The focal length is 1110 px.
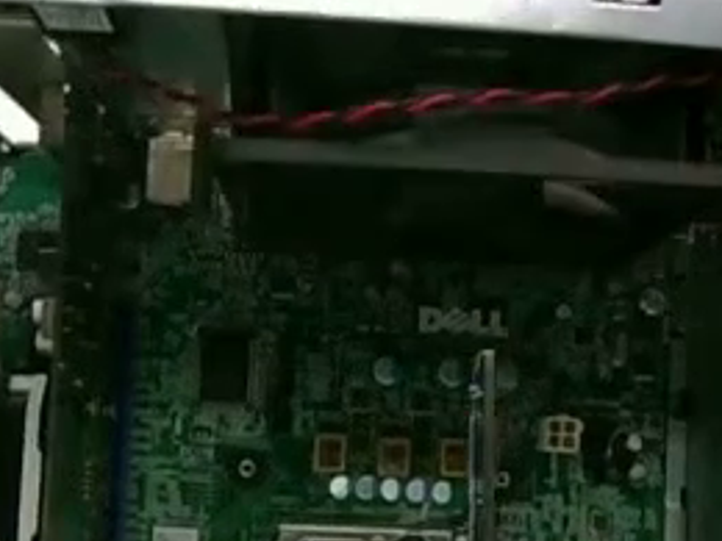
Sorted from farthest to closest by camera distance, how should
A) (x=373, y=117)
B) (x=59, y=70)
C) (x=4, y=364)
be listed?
(x=4, y=364)
(x=59, y=70)
(x=373, y=117)

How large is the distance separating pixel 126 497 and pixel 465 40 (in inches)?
7.47

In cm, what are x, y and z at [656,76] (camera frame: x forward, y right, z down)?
(18.7, 5.0, -3.3)

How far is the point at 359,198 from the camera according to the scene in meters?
0.217

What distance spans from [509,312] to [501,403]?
28 mm

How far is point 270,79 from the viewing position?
0.194 meters

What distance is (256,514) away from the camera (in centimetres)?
31.9

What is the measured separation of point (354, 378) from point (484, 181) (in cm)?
13.9

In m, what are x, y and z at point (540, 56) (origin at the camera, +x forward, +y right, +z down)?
(0.185, 0.030, -0.035)

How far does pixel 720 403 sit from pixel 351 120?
169mm

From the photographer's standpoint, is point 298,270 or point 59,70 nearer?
point 59,70

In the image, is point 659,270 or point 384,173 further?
point 659,270

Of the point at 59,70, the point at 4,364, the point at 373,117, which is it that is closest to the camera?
the point at 373,117

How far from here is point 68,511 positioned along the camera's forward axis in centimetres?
26.4

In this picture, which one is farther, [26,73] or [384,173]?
[26,73]

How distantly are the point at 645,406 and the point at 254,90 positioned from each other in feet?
0.599

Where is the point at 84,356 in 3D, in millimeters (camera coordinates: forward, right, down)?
(274, -68, 22)

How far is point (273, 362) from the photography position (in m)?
0.326

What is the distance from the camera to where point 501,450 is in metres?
0.322

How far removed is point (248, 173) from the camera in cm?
19.6

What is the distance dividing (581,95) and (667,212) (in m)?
0.042

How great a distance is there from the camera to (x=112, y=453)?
30.5 cm

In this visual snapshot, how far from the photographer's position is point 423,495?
1.039 ft
